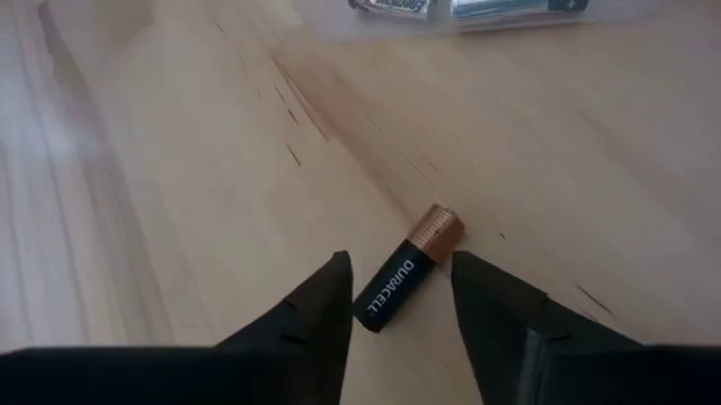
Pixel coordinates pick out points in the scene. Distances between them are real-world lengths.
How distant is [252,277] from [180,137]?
9.7 cm

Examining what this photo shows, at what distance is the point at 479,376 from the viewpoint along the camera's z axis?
8.5 centimetres

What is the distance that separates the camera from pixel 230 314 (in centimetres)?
15.5

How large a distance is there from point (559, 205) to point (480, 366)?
0.066 m

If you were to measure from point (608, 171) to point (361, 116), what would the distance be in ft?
0.317

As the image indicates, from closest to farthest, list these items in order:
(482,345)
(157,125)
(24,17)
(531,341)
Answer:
(531,341) → (482,345) → (157,125) → (24,17)

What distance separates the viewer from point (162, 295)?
0.172 meters

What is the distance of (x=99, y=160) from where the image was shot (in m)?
0.222

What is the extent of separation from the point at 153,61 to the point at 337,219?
0.584 feet

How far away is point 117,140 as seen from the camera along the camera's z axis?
0.220 meters

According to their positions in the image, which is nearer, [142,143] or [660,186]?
[660,186]

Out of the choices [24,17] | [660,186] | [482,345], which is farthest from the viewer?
[24,17]

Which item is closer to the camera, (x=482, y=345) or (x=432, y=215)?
(x=482, y=345)

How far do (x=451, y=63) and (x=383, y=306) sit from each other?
10.3 cm

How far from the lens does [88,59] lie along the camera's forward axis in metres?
0.262

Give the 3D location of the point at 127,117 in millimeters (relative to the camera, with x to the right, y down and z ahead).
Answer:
(-146, -55, 224)

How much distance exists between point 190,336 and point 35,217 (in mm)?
156

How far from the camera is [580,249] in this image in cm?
11.6

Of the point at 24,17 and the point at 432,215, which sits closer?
the point at 432,215

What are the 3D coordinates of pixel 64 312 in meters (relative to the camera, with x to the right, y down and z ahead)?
(-0.159, 0.057, 0.193)

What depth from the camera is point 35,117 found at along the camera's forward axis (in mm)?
264

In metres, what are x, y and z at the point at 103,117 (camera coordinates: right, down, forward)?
(-0.168, -0.057, 0.234)

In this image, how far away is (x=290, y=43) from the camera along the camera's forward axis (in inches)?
7.54
